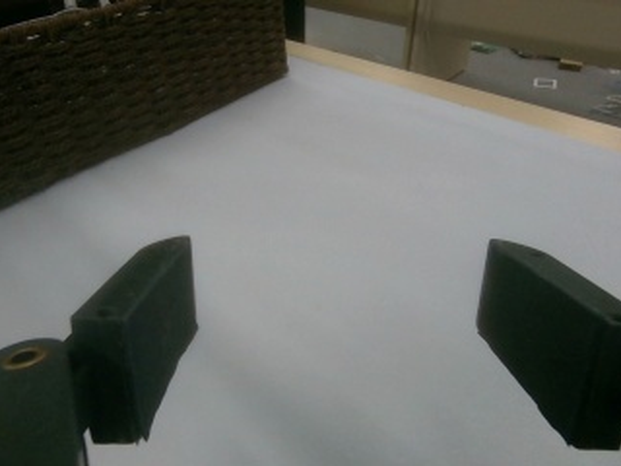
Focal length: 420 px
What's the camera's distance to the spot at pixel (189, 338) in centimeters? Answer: 9.7cm
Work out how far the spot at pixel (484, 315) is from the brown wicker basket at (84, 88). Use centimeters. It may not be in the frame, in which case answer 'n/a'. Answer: 35.3cm
